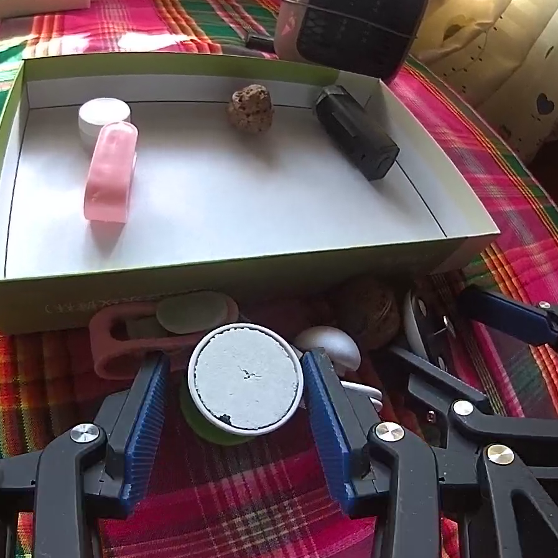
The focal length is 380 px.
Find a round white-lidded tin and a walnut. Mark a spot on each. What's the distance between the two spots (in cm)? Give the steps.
Round white-lidded tin: pixel (244, 377), depth: about 10.4 cm
Walnut: pixel (251, 106), depth: about 19.7 cm
Difference in the image plane: about 11.7 cm
Depth difference = 19.7 - 10.4 = 9.3 cm
Total distance = sqrt(difference in the image plane^2 + depth difference^2) = sqrt(11.7^2 + 9.3^2) = 14.9 cm
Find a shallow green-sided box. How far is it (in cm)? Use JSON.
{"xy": [173, 274], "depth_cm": 11.6}
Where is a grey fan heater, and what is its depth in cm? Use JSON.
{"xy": [350, 4], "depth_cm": 23.3}
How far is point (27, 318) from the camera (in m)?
0.112
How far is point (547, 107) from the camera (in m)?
0.587
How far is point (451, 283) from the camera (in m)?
0.191
